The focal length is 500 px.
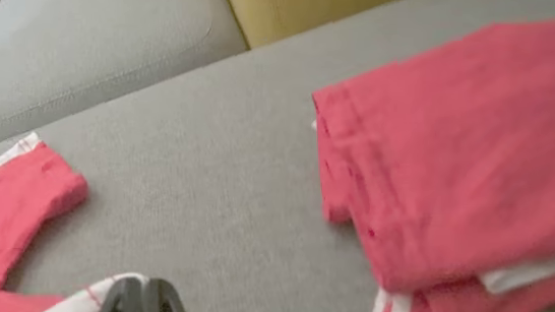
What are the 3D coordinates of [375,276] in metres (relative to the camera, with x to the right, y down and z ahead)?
(0.038, 0.048, 0.210)

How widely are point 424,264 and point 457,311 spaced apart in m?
0.020

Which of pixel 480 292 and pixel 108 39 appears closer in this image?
pixel 480 292

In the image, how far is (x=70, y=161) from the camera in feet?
1.175

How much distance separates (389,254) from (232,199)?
10.0 centimetres

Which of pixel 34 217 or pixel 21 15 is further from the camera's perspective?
pixel 21 15

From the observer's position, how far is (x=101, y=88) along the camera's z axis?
65.5 cm

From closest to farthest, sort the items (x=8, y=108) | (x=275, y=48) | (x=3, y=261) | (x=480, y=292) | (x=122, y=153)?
(x=480, y=292) < (x=3, y=261) < (x=122, y=153) < (x=275, y=48) < (x=8, y=108)

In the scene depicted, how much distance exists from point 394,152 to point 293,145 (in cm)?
7.6

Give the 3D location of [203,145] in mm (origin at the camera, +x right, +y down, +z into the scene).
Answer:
(-47, -7, 332)

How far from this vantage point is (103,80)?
2.150 ft

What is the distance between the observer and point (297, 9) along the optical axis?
62.0cm

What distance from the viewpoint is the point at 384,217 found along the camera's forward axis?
0.218 meters

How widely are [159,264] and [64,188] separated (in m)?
0.101

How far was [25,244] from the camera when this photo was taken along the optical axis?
10.84 inches

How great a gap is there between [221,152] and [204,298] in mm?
115

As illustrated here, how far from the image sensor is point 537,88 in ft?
0.831

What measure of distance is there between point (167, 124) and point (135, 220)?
0.108 m

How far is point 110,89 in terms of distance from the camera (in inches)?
25.92

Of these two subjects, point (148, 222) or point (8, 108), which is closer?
point (148, 222)

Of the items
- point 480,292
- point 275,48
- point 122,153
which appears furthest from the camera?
point 275,48

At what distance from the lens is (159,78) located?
67.0 cm

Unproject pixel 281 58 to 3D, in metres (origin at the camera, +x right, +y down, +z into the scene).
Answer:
(0.000, -0.074, 0.421)
